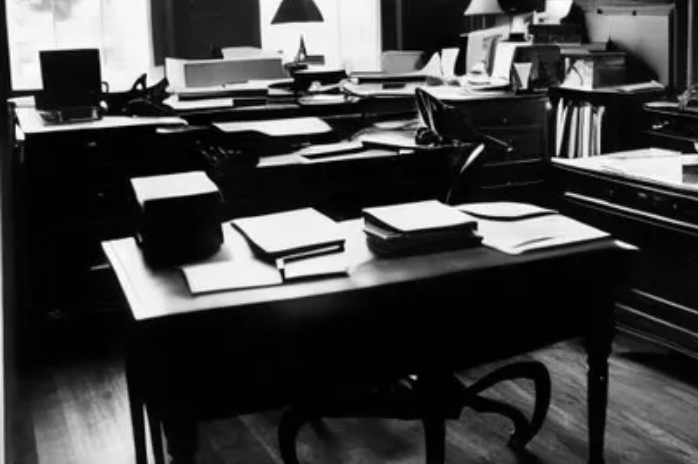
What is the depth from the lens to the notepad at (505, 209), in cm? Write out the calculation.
Edges: (459, 211), (557, 211)
Real size across the view ≈ 26.6 cm
Apparent size = 557 - 459 = 98 px
Focal length ≈ 1060 px
Depth = focal length · real size / apparent size = 1060 · 26.6 / 98 = 287.7 cm
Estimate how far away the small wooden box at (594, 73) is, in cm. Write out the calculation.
Edges: (565, 74), (626, 68)
Real size across the view ≈ 33.3 cm
Apparent size = √((626 - 565)² + (74 - 68)²) = 61 px
Depth = focal length · real size / apparent size = 1060 · 33.3 / 61 = 578.7 cm
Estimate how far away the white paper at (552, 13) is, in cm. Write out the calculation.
Edges: (535, 12), (569, 12)
Real size across the view ≈ 20.3 cm
Apparent size = 569 - 535 = 34 px
Depth = focal length · real size / apparent size = 1060 · 20.3 / 34 = 632.9 cm
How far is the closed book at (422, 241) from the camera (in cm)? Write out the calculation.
Edges: (365, 238), (480, 243)
Real size across the view ≈ 27.9 cm
Apparent size = √((480 - 365)² + (243 - 238)²) = 115 px
Depth = focal length · real size / apparent size = 1060 · 27.9 / 115 = 257.2 cm
